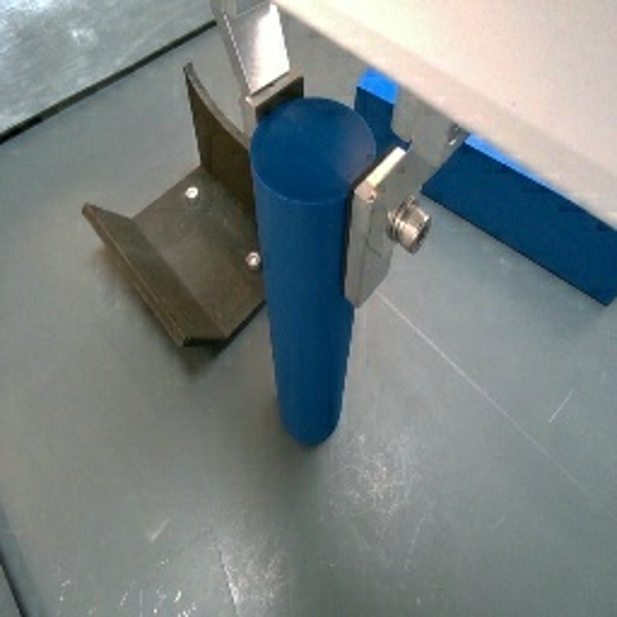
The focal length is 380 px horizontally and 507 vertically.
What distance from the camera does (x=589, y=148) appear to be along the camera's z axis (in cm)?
6.1

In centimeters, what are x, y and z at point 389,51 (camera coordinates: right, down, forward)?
(1.9, -4.1, 8.0)

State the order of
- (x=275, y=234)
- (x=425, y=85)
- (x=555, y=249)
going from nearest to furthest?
1. (x=425, y=85)
2. (x=275, y=234)
3. (x=555, y=249)

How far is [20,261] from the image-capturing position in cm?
28.8

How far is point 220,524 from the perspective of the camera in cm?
21.1

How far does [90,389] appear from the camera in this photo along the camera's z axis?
0.244 metres

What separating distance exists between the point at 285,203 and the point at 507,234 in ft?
0.827

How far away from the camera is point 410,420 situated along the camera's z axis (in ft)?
0.783

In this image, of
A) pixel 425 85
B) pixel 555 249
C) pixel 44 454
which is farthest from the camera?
pixel 555 249

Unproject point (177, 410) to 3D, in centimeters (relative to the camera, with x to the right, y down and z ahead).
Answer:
(-7.9, 4.9, 23.9)

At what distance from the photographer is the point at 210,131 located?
288 millimetres

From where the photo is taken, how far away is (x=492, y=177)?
28.1 centimetres

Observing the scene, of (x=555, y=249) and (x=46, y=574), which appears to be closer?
(x=46, y=574)

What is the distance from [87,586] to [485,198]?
326mm

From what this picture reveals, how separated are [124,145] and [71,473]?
0.749 ft

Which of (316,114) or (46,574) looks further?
(46,574)

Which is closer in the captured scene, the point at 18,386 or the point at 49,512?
the point at 49,512

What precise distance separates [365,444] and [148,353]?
15.2cm

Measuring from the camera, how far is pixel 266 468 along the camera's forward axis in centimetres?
22.5

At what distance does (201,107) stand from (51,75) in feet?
0.640

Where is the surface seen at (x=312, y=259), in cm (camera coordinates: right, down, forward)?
(0.3, -1.2, 12.3)

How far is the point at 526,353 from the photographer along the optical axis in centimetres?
26.1

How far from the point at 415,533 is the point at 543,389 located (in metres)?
0.118
